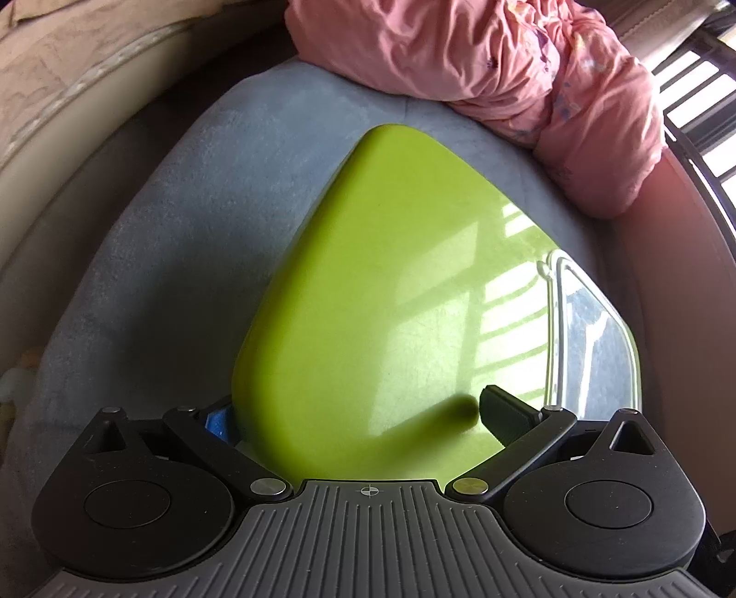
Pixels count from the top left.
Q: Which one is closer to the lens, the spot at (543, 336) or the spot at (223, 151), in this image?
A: the spot at (543, 336)
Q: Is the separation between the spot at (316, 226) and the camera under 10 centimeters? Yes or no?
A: no
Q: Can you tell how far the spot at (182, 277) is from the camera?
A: 23.9 centimeters
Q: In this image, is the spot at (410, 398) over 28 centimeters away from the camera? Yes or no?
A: no
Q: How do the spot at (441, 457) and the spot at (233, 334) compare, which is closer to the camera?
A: the spot at (441, 457)
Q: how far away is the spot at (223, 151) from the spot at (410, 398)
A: 29.7 centimeters
